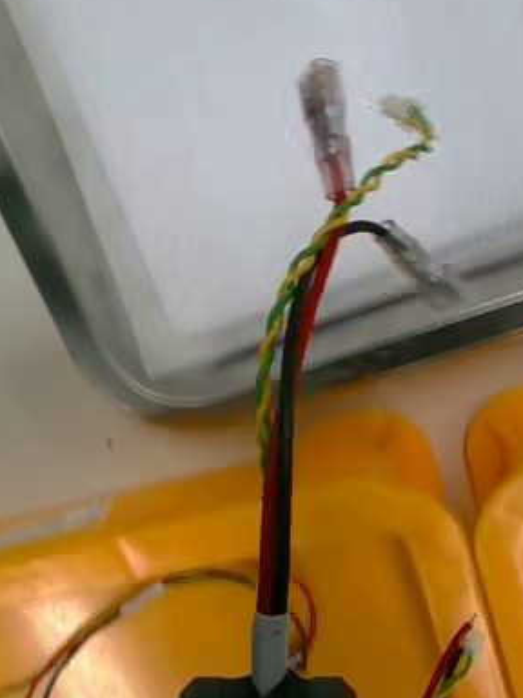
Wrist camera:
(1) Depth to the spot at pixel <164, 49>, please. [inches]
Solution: 8.4 in.
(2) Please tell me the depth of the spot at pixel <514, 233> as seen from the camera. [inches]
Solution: 8.5 in.
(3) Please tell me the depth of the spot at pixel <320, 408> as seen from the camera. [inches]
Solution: 9.8 in.
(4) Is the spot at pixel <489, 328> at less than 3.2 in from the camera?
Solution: No.
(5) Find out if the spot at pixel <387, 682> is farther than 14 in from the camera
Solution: No.
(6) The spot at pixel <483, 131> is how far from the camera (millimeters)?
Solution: 209 mm.
